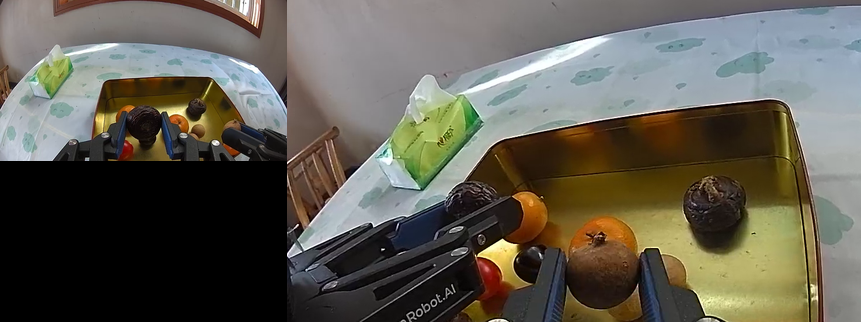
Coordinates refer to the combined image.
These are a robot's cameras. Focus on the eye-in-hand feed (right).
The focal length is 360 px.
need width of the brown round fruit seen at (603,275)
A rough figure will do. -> 24 mm.
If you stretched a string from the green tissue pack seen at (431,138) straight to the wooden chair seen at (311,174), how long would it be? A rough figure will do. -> 1118 mm.
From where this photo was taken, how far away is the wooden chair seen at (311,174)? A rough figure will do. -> 1054 mm.
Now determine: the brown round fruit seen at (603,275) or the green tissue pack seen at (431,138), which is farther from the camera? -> The green tissue pack.
